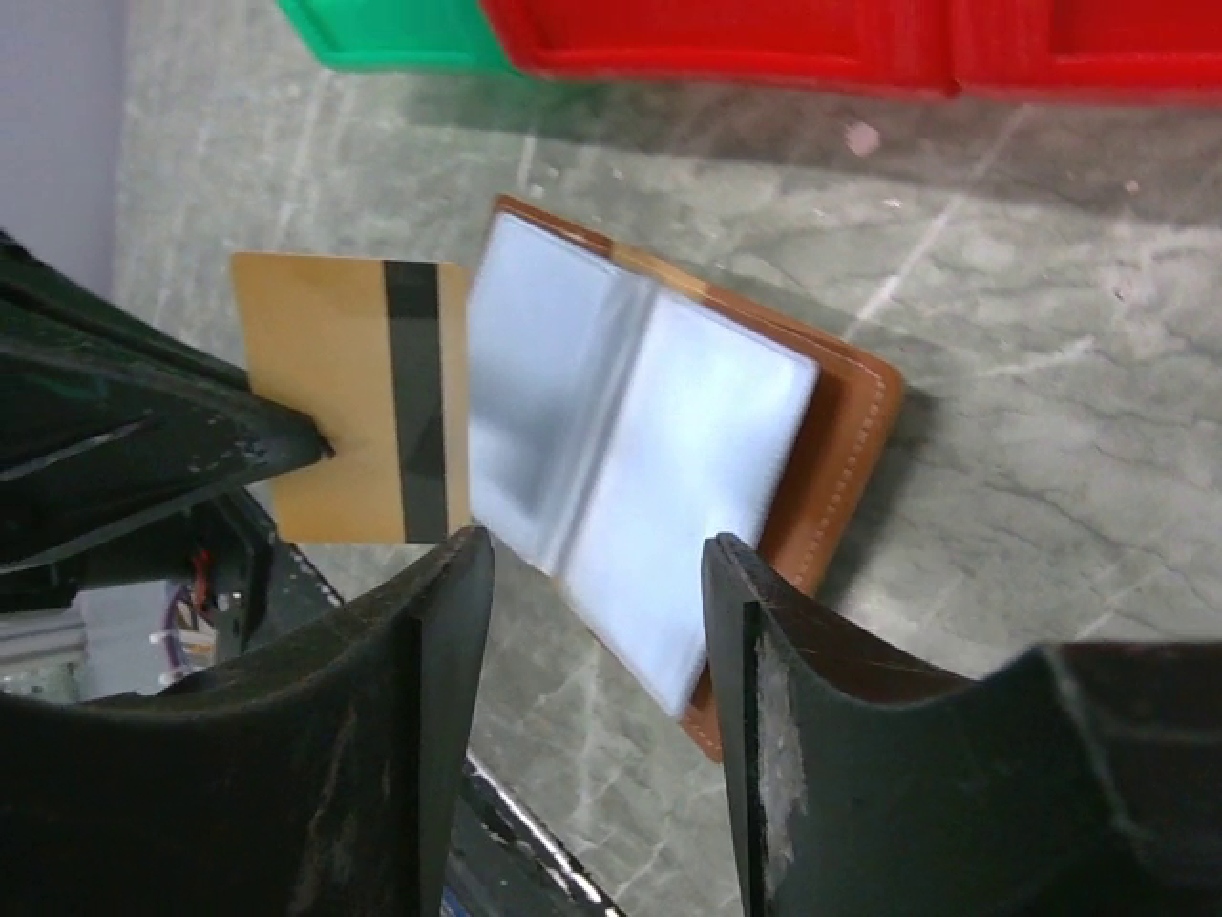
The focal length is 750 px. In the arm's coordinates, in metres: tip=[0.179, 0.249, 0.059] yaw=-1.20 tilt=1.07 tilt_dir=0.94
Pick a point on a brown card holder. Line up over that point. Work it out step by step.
Brown card holder: pixel (860, 392)
Where the gripper would land: (716, 521)
Offset right in the image ≈ 0.033 m
Offset up in the image ≈ 0.029 m
Image right, in the arm's axes = (cos(yaw), sin(yaw)) = (cos(-1.20), sin(-1.20)) = (0.362, -0.932)
Image up, in the arm's axes = (-sin(yaw), cos(yaw)) = (0.932, 0.362)
Move = offset right × image right + offset up × image up = 0.033 × (0.362, -0.932) + 0.029 × (0.932, 0.362) = (0.039, -0.020) m
Goal = tip + move = (0.179, 0.249) + (0.039, -0.020) = (0.218, 0.229) m
Distance to move = √(0.039² + (-0.020)²) = 0.044 m
Lined up before the move (within 0.02 m)? 0.044 ≥ 0.02, so no
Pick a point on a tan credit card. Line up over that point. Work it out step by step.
Tan credit card: pixel (354, 339)
Where the gripper would land: (716, 521)
Offset right in the image ≈ -0.070 m
Offset up in the image ≈ 0.042 m
Image right, in the arm's axes = (cos(yaw), sin(yaw)) = (cos(-1.20), sin(-1.20)) = (0.362, -0.932)
Image up, in the arm's axes = (-sin(yaw), cos(yaw)) = (0.932, 0.362)
Move = offset right × image right + offset up × image up = -0.070 × (0.362, -0.932) + 0.042 × (0.932, 0.362) = (0.014, 0.080) m
Goal = tip + move = (0.179, 0.249) + (0.014, 0.080) = (0.193, 0.329) m
Distance to move = √(0.014² + 0.080²) = 0.081 m
Lined up before the move (within 0.02 m)? 0.081 ≥ 0.02, so no
